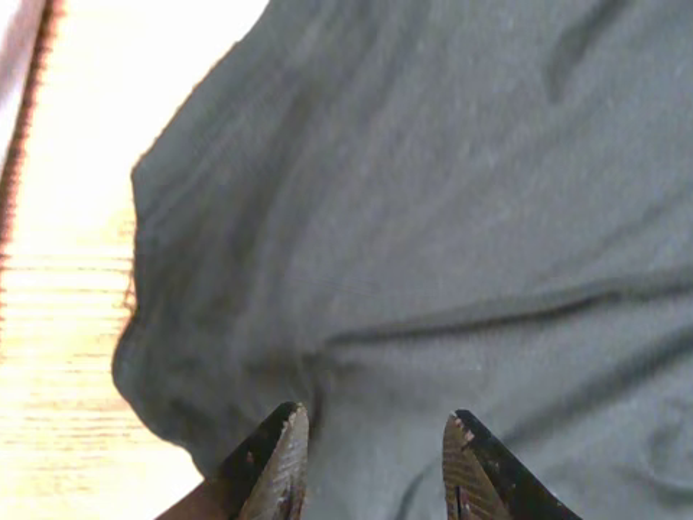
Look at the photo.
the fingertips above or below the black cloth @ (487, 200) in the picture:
below
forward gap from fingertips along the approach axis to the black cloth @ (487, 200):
0.146 metres
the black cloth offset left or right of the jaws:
0.053 metres right
